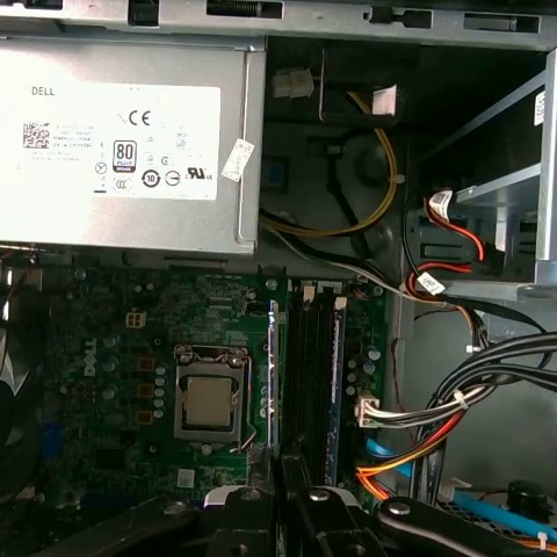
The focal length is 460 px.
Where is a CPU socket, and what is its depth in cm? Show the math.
Location: (210, 371)
Opposite edges: (212, 346), (212, 442)
Apparent size = 442 - 346 = 96 px
Real size ≈ 6.6 cm
Distance = focal length * real size / apparent size = 460 * 6.6 / 96 = 31.6 cm
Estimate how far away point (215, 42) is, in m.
0.171
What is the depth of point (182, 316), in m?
0.317
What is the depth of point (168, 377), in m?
0.317
